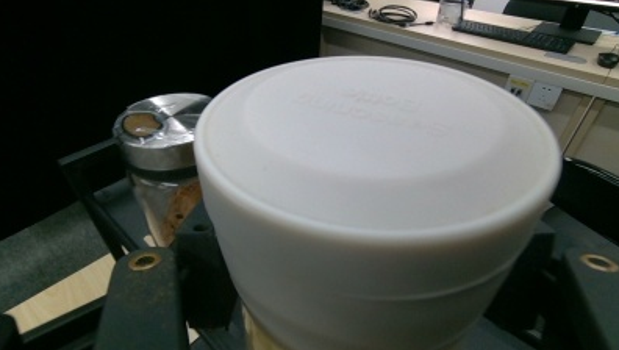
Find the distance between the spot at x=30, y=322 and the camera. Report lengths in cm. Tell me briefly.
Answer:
The camera depth at the spot at x=30, y=322 is 50.4 centimetres.
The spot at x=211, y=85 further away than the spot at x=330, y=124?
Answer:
Yes.
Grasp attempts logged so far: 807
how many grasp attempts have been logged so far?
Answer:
807 grasp attempts have been logged so far.
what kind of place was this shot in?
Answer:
It looks like an office or lab with a computer desk in the background.
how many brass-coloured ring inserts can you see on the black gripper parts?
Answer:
two
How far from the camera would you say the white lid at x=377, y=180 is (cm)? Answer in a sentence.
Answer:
The white lid at x=377, y=180 lies at roughly 5.2 centimetres from the camera.
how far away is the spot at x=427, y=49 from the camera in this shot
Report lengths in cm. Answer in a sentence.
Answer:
The distance between the camera and the spot at x=427, y=49 comes out to 124.8 centimetres.
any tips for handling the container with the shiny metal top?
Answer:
grip gently, keep it upright
